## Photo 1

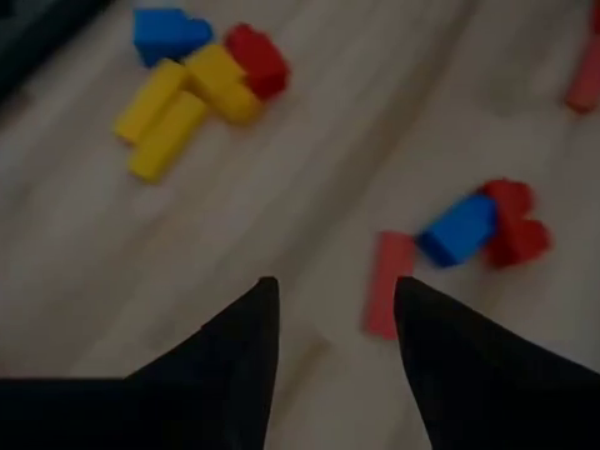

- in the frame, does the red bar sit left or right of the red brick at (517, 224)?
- left
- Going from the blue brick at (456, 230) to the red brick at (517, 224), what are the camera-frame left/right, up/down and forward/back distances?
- right 2 inches; up 0 inches; forward 0 inches
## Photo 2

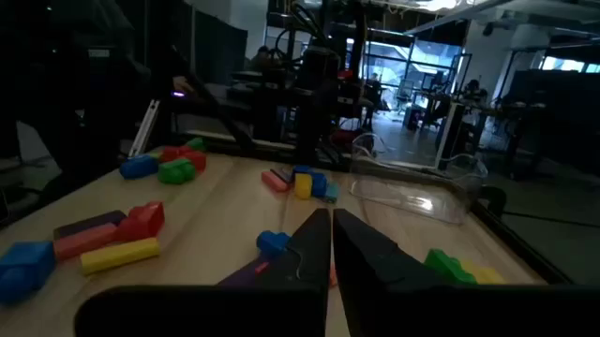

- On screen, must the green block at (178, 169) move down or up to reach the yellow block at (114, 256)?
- down
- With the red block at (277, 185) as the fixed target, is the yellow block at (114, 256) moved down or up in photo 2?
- up
